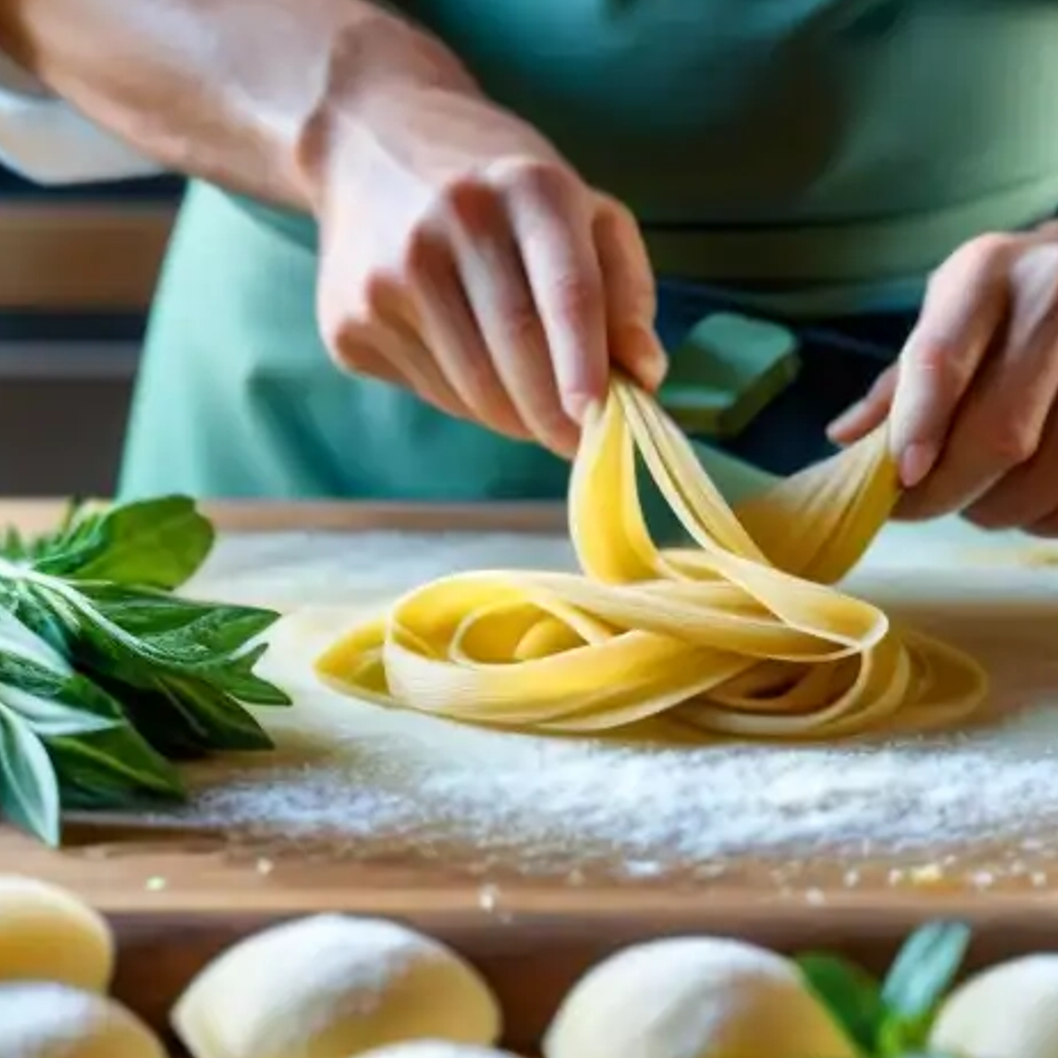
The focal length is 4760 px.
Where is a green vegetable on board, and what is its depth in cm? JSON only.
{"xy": [37, 658], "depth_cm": 139.2}
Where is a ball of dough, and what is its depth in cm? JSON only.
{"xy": [326, 1004], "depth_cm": 119.3}
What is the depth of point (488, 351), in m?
1.495
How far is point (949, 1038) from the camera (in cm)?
119.5
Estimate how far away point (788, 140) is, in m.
1.708
